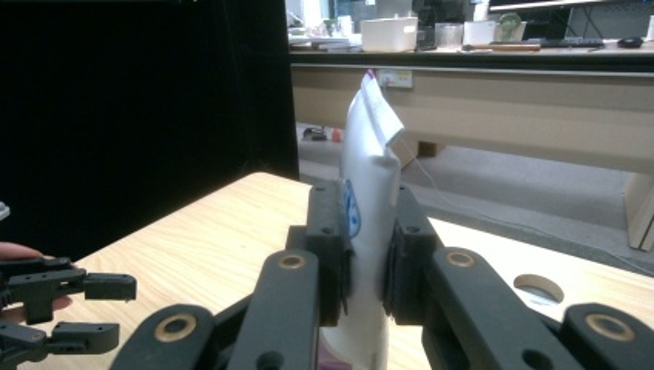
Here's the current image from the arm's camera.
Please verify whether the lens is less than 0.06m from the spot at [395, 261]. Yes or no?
No

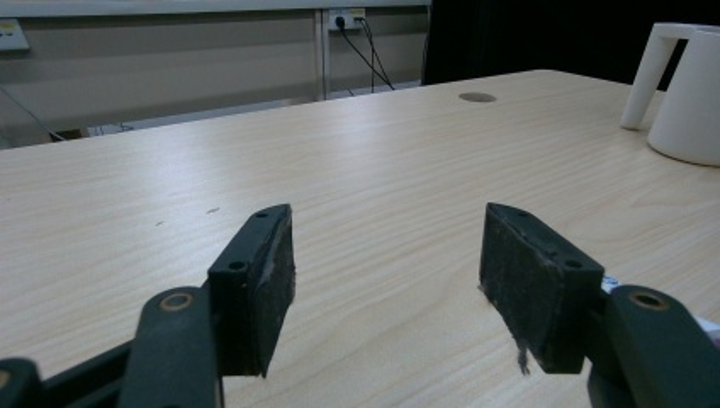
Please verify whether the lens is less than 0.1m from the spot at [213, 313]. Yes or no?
Yes

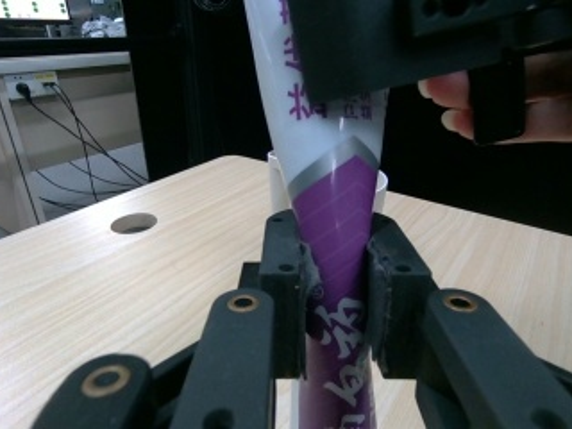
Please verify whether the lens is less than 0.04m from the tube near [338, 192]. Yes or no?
No

